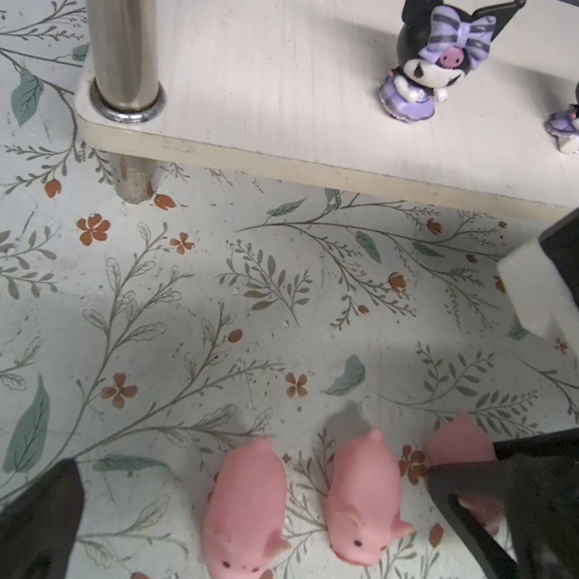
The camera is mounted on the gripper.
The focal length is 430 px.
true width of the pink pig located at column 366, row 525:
3.4 centimeters
